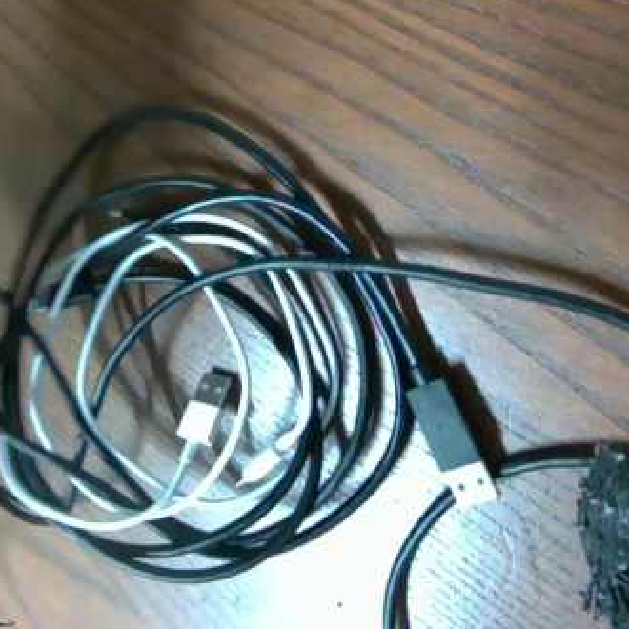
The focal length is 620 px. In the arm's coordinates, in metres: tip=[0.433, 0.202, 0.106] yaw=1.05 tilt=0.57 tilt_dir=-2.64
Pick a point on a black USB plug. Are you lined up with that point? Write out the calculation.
Black USB plug: at (446, 431)
Spot straight below the gripper: (438, 350)
Offset right in the picture ≈ 0.005 m
Offset up in the picture ≈ -0.023 m
Picture right, in the arm's axes = (cos(yaw), sin(yaw)) = (cos(1.05), sin(1.05)) = (0.498, 0.867)
Picture up, in the arm's axes = (-sin(yaw), cos(yaw)) = (-0.867, 0.498)
Move = offset right × picture right + offset up × picture up = 0.005 × (0.498, 0.867) + (-0.023) × (-0.867, 0.498) = (0.022, -0.007) m
New position = tip + move = (0.433, 0.202) + (0.022, -0.007) = (0.455, 0.195) m
Distance to move = √(0.022² + (-0.007)²) = 0.023 m
Lined up (within 0.02 m)? 0.023 ≥ 0.02, so no
